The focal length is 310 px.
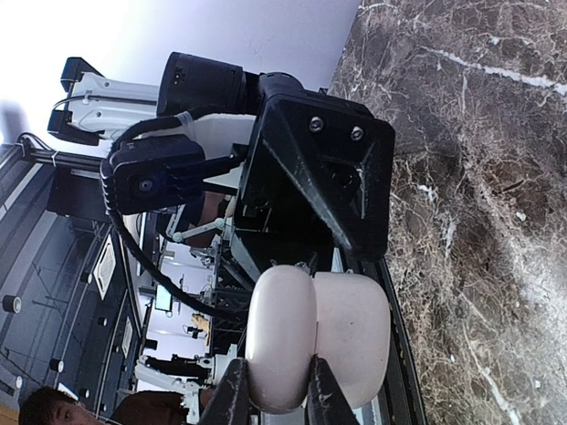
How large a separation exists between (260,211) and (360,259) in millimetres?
85

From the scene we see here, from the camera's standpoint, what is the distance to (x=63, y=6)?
43.6 cm

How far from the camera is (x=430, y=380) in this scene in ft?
0.63

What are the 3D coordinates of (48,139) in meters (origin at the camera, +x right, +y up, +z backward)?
(-0.597, 0.189, -0.627)

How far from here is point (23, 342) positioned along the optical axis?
97.06 inches

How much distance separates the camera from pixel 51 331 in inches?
115.22

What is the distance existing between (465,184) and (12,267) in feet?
12.12

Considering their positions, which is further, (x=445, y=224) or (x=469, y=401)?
(x=445, y=224)

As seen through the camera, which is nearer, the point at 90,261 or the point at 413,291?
the point at 413,291

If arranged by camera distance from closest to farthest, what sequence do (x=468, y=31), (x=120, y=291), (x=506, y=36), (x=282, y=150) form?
(x=282, y=150) → (x=506, y=36) → (x=468, y=31) → (x=120, y=291)

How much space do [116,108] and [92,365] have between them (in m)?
4.67

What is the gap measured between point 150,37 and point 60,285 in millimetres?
3904

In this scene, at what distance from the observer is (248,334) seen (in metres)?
0.09

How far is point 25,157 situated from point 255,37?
66.7 cm

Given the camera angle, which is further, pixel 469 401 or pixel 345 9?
pixel 345 9

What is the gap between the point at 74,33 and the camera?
48.0 cm

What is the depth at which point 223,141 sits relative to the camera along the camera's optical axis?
0.17 metres

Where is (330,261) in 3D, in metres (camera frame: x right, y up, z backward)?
(0.029, -0.030, -0.190)

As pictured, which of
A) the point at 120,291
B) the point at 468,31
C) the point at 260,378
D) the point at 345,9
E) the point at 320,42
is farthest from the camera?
the point at 120,291

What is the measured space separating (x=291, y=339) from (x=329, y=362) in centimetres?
1.9

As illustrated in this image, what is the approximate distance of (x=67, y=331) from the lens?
318.1 centimetres

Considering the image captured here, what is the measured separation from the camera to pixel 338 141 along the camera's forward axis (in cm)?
14.7

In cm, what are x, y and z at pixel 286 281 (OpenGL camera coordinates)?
(0.1, -2.2, -9.7)
